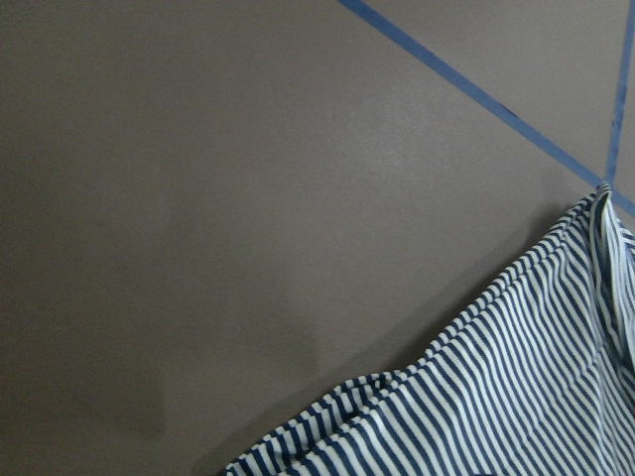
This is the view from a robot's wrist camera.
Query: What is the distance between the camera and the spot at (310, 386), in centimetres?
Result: 21.5
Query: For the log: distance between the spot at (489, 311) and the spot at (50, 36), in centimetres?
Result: 23.7
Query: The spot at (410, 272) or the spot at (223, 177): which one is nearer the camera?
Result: spot at (223, 177)
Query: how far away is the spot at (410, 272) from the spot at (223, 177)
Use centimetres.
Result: 11.1
